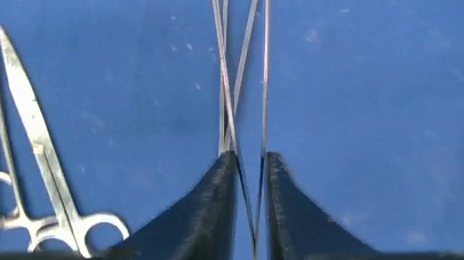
How far does the blue cloth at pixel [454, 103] sit to either side of the jaws?
=> 9.9 centimeters right
How far in front of the tool tip does the blue cloth sit along the gripper's pointing direction, ignoring sideways offset?
=> approx. 6.3 centimeters
